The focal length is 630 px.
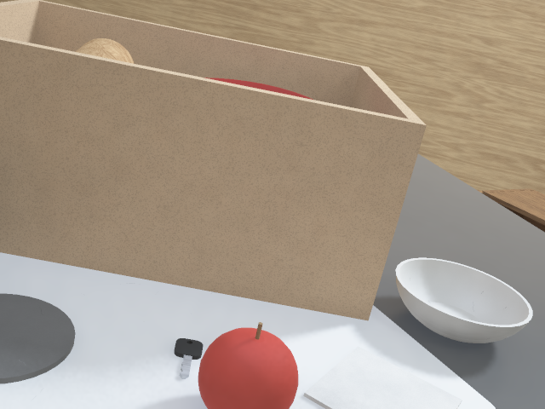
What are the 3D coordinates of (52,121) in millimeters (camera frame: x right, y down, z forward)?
(-166, -62, 473)

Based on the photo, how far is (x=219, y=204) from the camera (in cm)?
49.7

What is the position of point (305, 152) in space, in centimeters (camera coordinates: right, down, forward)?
(2.5, -4.0, 48.2)

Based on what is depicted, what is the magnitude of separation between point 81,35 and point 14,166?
0.298 meters

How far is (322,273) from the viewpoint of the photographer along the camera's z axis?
0.518 meters

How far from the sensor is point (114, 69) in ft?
1.510

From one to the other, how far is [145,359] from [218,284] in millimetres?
115

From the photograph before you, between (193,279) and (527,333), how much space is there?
0.302 m

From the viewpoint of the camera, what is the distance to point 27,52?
1.495 feet

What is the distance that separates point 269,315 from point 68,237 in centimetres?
17.3

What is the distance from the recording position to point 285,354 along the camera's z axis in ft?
1.212

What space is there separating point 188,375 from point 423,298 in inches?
10.16

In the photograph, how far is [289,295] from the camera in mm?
525

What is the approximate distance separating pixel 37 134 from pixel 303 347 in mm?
257

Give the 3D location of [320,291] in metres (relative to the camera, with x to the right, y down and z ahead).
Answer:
(0.040, 0.072, 0.524)

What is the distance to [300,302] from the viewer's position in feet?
1.729

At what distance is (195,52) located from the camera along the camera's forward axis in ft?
2.424

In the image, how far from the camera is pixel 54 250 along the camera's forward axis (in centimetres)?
51.0
